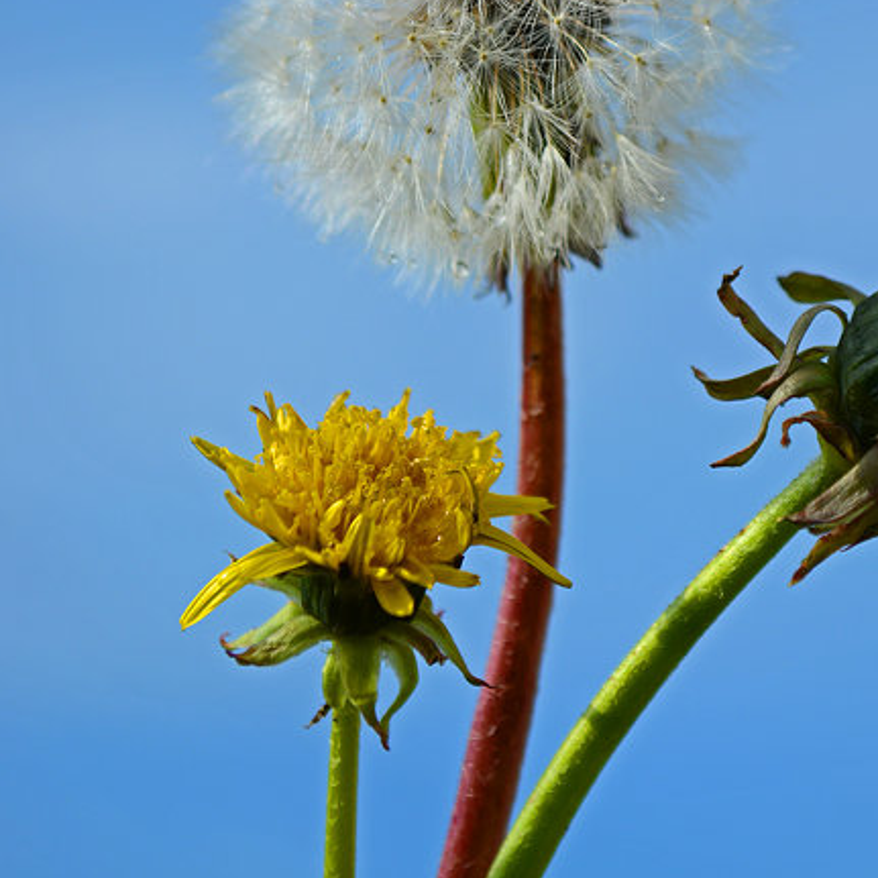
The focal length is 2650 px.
* **the yellow petal near x=239, y=579 → the yellow dandelion flower near x=367, y=504 length:** 1.1 centimeters.
* **foreground pick, the dandelion seed near x=496, y=37 vs the yellow dandelion flower near x=367, y=504:** The yellow dandelion flower.
* **the dandelion head center near x=518, y=23–the dandelion seed near x=496, y=37 distance:** 0.3 centimeters.
* **more remote of the yellow petal near x=239, y=579 and the dandelion head center near x=518, y=23:** The dandelion head center.
